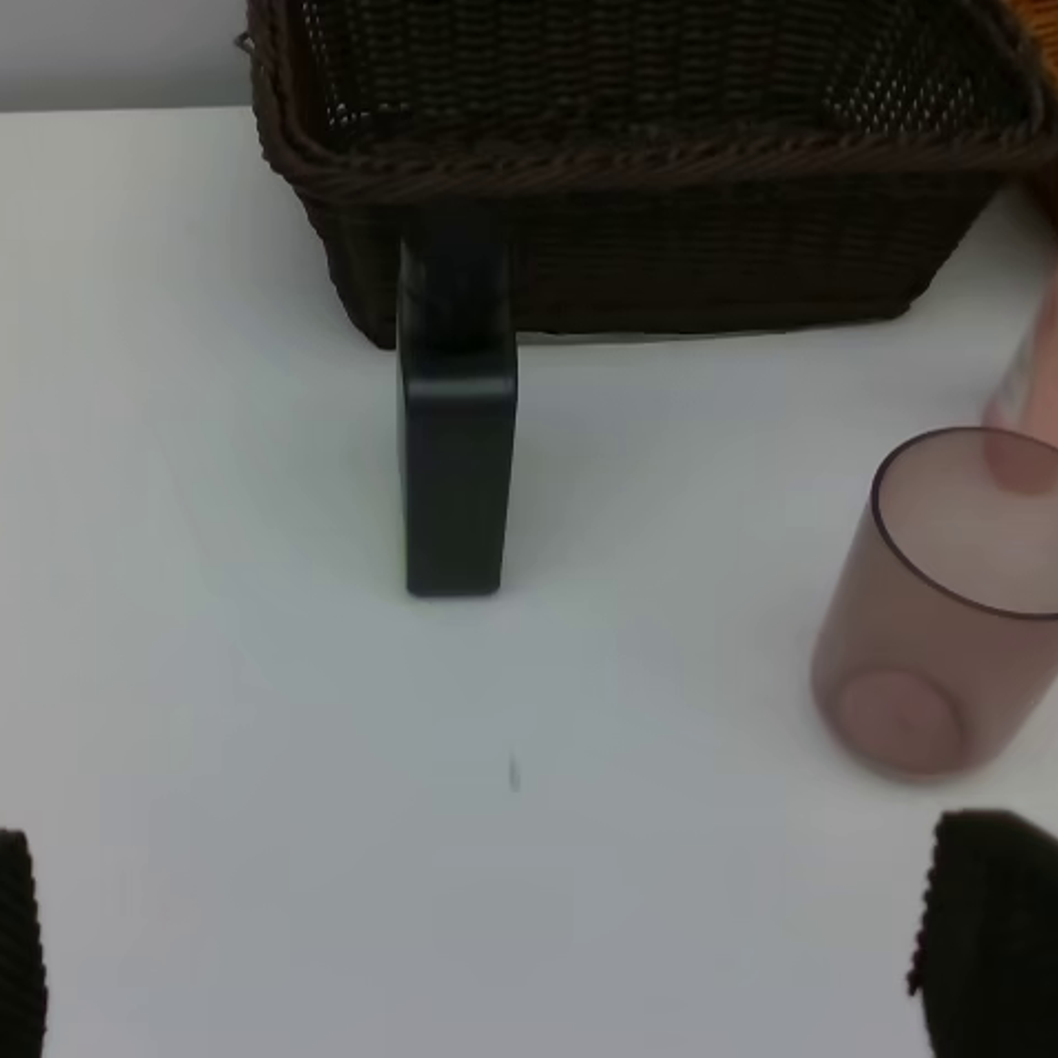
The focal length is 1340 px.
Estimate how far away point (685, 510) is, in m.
0.495
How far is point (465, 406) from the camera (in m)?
0.390
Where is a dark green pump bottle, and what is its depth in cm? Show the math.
Pixel: (459, 452)
Opposite edges: (401, 408), (516, 408)
Span in the image = 516 - 401 = 115 px
Real span ≈ 3.4 cm
Depth = focal length · real span / span in the image = 1340 · 3.4 / 115 = 39.6 cm
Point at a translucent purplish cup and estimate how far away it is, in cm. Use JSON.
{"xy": [974, 605], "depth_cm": 35.1}
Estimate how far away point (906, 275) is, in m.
0.532
